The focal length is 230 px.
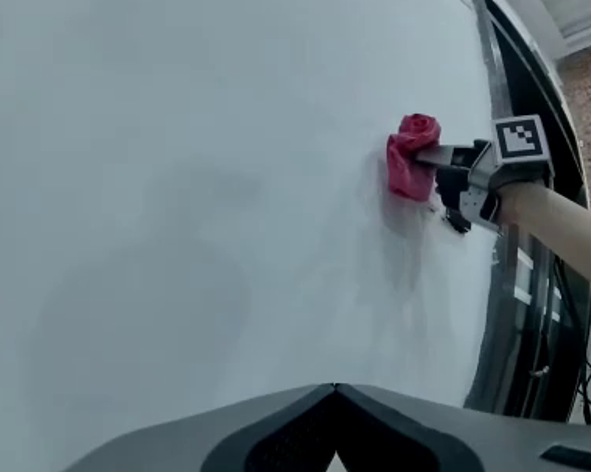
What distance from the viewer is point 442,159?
284 millimetres

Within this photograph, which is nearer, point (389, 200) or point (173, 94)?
point (173, 94)

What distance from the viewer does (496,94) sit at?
50.4 centimetres

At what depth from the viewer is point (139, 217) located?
228 millimetres

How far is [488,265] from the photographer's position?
0.402m

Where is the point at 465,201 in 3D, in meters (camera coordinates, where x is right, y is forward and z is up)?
(0.222, 0.262, 0.051)

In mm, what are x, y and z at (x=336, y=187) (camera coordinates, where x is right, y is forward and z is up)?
(52, 305, 64)

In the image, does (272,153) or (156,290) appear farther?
(272,153)

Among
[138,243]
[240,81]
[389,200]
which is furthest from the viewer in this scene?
[389,200]

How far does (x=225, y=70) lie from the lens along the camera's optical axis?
27.4 centimetres

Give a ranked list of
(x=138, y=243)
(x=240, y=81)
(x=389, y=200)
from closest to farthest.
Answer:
(x=138, y=243) < (x=240, y=81) < (x=389, y=200)

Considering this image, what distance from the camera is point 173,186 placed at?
24.3cm

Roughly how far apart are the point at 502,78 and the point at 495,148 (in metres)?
0.688

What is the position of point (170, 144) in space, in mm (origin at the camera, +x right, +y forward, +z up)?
(-138, 246, 101)

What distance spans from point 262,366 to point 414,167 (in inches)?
13.26

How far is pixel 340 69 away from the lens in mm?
334

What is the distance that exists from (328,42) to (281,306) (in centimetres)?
40.9

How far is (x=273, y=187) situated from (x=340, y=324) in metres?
0.188

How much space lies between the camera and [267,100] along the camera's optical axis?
28.8 cm

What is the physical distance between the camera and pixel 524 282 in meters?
0.802

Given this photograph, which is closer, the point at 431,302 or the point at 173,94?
the point at 173,94

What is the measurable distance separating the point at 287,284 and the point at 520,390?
4.494 ft

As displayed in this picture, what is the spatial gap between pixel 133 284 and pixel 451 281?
0.464 m
